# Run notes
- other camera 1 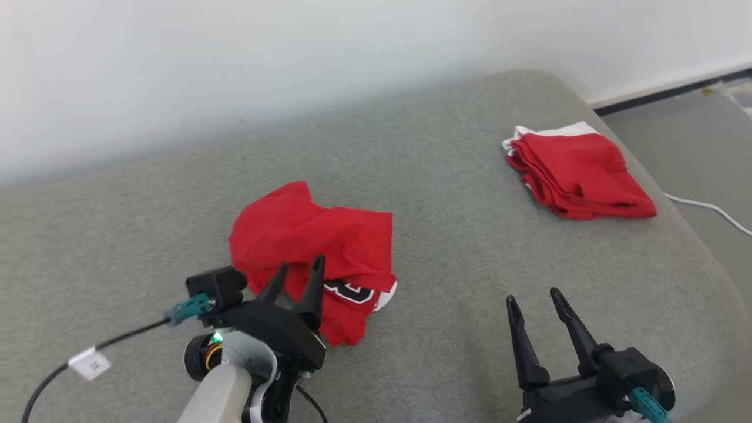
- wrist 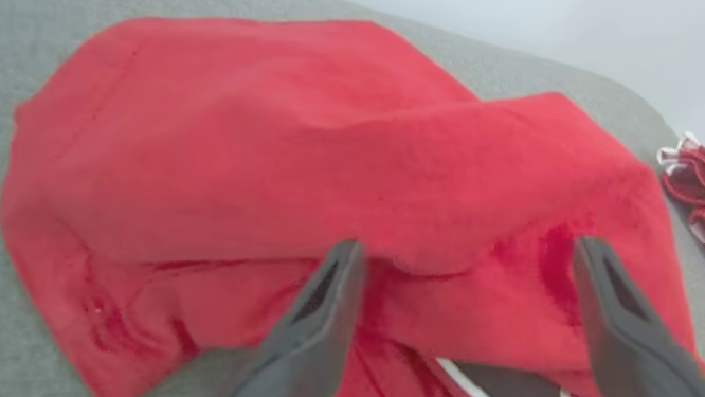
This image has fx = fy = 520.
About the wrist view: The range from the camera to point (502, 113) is 0.12 m.
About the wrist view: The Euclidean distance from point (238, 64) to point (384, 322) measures 0.09 m.
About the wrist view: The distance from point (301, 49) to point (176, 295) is 0.08 m.
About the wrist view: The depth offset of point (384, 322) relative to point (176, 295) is -0.02 m.
